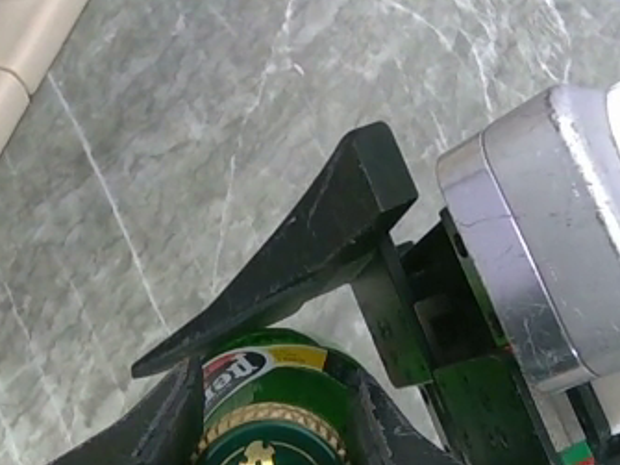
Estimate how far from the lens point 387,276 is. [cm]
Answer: 17.2
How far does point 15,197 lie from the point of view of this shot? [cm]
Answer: 43.2
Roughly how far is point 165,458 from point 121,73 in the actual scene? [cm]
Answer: 40.9
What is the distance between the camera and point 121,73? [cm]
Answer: 47.6
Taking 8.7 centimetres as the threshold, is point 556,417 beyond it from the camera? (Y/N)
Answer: Y.
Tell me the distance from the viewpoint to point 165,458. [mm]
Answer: 102
